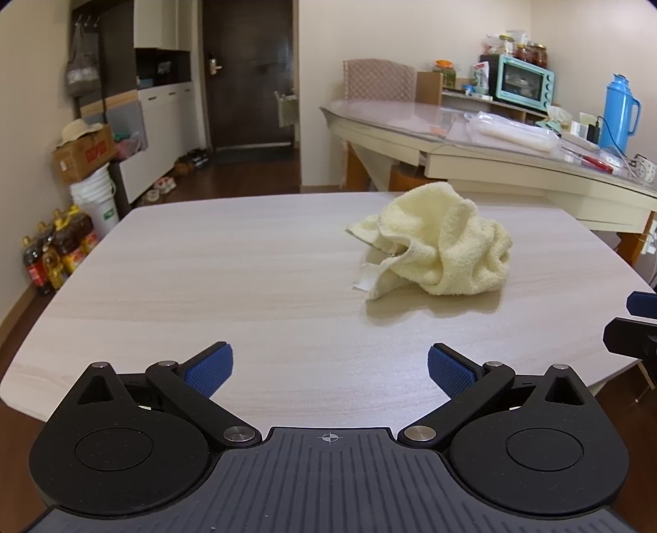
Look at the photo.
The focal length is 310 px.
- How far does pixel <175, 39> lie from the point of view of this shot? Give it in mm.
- 1943 mm
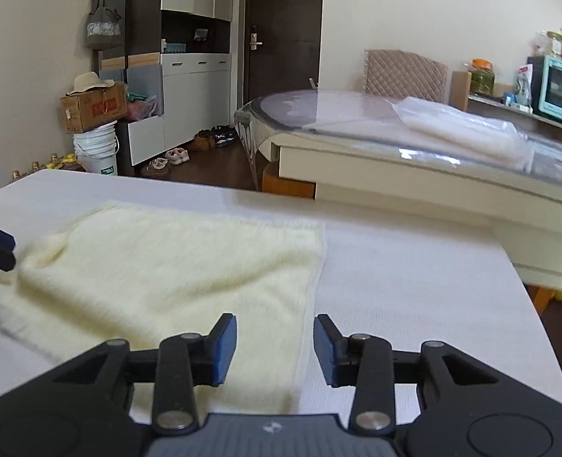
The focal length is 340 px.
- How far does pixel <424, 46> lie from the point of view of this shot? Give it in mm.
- 1442 mm
